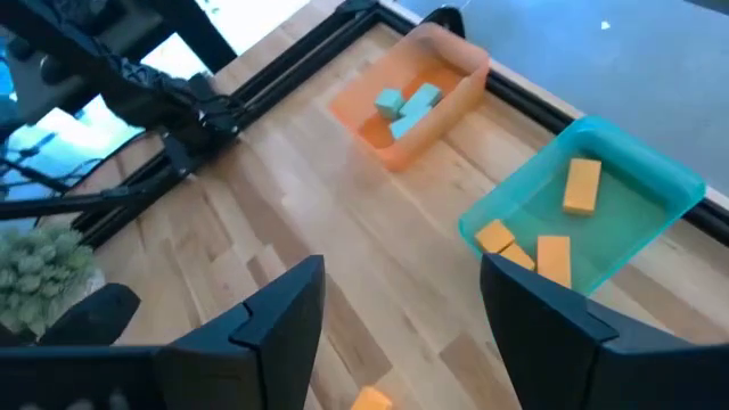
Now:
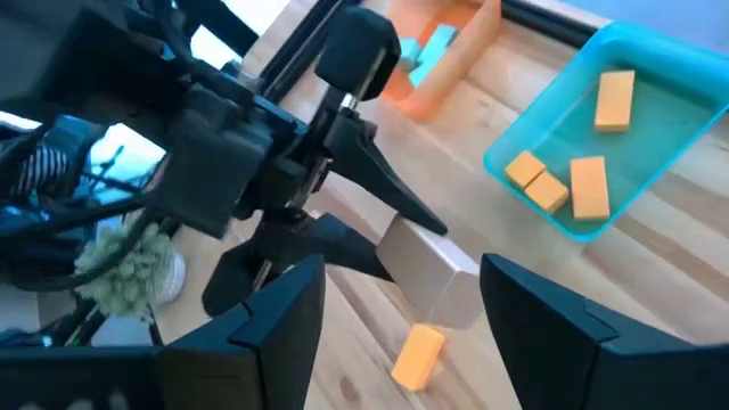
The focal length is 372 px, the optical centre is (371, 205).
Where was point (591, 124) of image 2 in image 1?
[560, 204]
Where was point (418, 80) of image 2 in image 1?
[399, 132]
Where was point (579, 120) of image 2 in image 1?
[548, 198]
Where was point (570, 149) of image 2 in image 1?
[538, 225]
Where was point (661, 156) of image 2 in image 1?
[620, 245]
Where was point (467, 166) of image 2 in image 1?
[436, 225]
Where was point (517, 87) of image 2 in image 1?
[492, 155]
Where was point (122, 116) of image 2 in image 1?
moved
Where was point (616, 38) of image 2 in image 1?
[589, 129]
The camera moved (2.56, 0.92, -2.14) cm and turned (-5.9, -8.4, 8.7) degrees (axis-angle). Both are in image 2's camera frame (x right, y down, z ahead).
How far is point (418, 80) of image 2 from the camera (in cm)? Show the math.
Same point in image 1: (399, 132)
Lens distortion: small
With the camera's turn undone = (399, 132) rotated by (5.9, 8.4, -8.7) degrees = (441, 82)
Parallax in x = 441 - 418 = 23 px
Pixels from centre = 441 - 371 = 70 px
Depth = (focal length * move right - pixels from centre * move ahead) / parallax = (372 * 2.56 - 70 * (-2.14)) / 23 = (952.32 - (-149.8)) / 23 = 1102.12 / 23 = 47.9 cm
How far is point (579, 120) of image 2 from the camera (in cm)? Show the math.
Same point in image 1: (548, 198)
Lens distortion: small
With the camera's turn undone = (548, 198) rotated by (5.9, 8.4, -8.7) degrees = (616, 123)
Parallax in x = 616 - 579 = 37 px
Pixels from centre = 616 - 371 = 245 px
Depth = (focal length * move right - pixels from centre * move ahead) / parallax = (372 * 2.56 - 245 * (-2.14)) / 37 = (952.32 - (-524.3)) / 37 = 1476.62 / 37 = 39.9 cm
